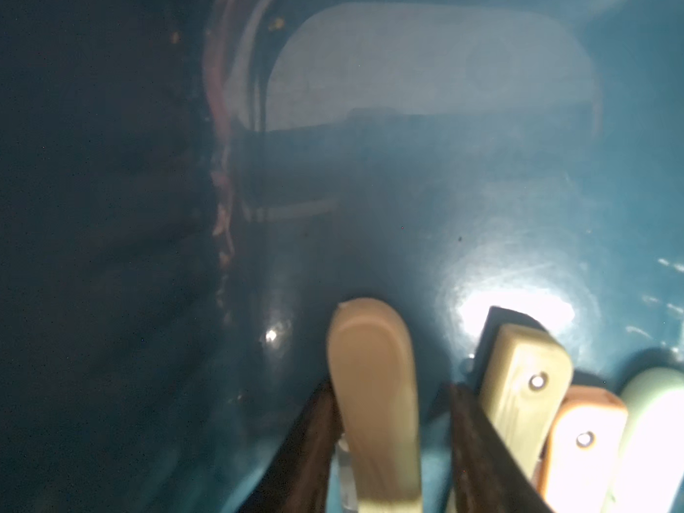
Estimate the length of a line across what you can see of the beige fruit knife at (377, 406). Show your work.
Real size ≈ 2.0 cm
Edge pixels: (339, 411), (416, 402)
Apparent size = sqrt((416 - 339)^2 + (411 - 402)^2) = 78 px
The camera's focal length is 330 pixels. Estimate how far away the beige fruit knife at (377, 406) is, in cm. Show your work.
Depth = focal length * real size / apparent size = 330 * 2.0 / 78 = 8.5 cm
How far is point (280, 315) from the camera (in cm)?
9.0
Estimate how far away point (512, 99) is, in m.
0.082
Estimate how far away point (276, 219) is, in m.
0.085
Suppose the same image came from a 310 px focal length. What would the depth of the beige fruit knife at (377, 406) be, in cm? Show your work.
Depth = focal length * real size / apparent size = 310 * 2.0 / 78 = 7.9 cm
